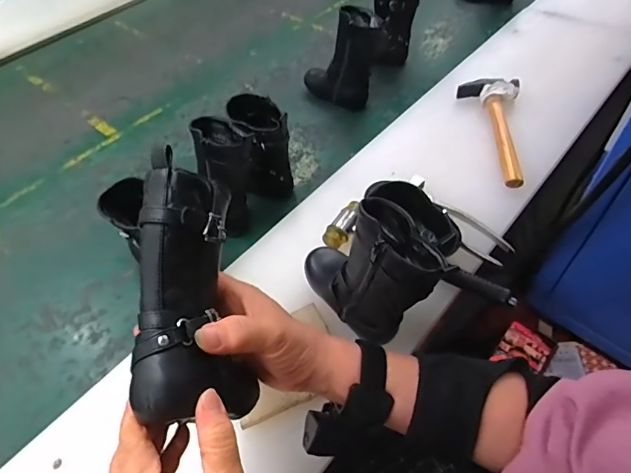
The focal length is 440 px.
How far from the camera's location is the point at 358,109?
0.836m

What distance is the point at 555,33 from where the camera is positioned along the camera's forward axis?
0.801m

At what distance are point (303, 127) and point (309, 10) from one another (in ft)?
1.539

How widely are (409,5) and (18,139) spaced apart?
781 mm

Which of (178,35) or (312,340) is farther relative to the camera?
(178,35)

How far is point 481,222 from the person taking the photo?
57.3 centimetres

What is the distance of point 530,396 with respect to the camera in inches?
13.57

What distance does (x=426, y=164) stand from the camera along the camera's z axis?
0.635m

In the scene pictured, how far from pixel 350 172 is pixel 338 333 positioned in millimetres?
281

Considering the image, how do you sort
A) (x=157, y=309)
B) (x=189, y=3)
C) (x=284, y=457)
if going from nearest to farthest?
(x=157, y=309) → (x=284, y=457) → (x=189, y=3)

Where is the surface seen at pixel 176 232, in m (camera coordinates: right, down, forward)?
(-0.090, -0.003, 0.284)

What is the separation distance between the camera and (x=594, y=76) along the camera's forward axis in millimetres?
764

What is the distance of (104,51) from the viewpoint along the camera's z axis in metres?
1.050

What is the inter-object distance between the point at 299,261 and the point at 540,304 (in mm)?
400

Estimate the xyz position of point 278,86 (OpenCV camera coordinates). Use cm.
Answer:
(-7.8, -31.5, 92.3)

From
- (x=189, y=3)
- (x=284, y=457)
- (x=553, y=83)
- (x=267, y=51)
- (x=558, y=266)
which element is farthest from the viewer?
(x=189, y=3)

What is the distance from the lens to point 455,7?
1.104 metres

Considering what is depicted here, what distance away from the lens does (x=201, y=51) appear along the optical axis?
101.0 centimetres

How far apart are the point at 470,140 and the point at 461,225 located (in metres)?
0.160

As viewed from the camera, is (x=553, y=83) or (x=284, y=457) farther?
(x=553, y=83)

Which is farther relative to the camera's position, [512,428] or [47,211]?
[47,211]

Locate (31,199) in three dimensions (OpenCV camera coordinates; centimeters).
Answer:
(-47.4, -6.2, 73.3)

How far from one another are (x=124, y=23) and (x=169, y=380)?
1141 mm
